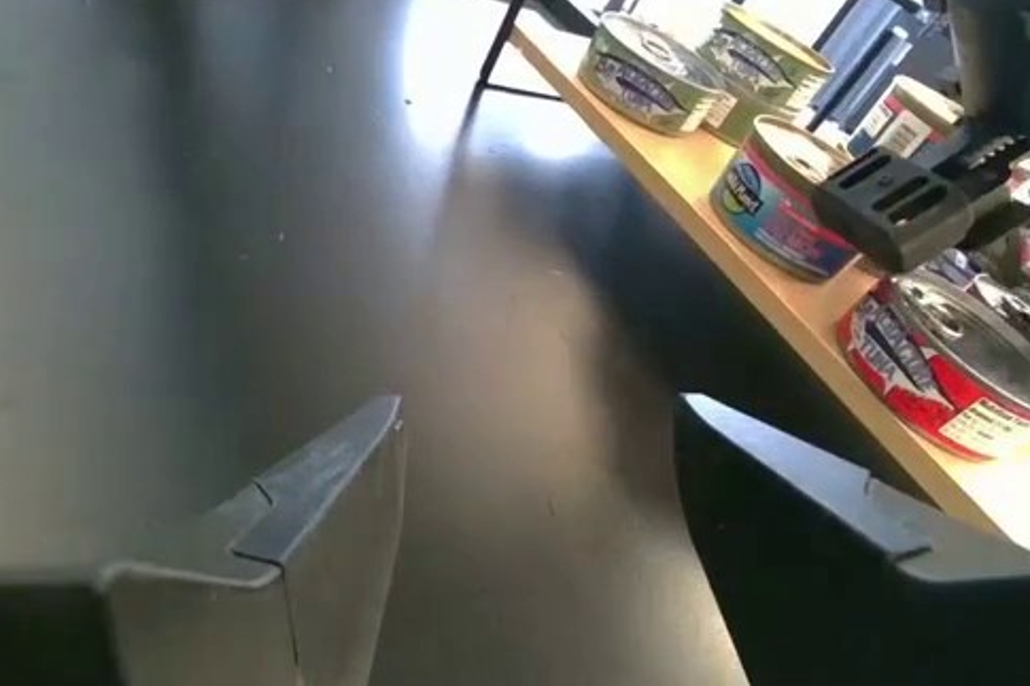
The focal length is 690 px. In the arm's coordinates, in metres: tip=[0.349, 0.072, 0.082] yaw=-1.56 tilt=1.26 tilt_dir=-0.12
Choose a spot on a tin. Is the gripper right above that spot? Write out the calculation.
Tin: at (954, 370)
Where the gripper would land: (375, 662)
Offset right in the image ≈ 0.191 m
Offset up in the image ≈ 0.110 m
Image right, in the arm's axes = (cos(yaw), sin(yaw)) = (cos(-1.56), sin(-1.56)) = (0.011, -1.000)
Image up, in the arm's axes = (-sin(yaw), cos(yaw)) = (1.000, 0.011)
Move = offset right * image right + offset up * image up = 0.191 * (0.011, -1.000) + 0.110 * (1.000, 0.011) = (0.112, -0.190) m
Target = tip + move = (0.349, 0.072) + (0.112, -0.190) = (0.461, -0.118) m
Distance to move = sqrt(0.112^2 + (-0.190)^2) = 0.221 m
Lined up (within 0.02 m)? 0.221 >= 0.02, so no
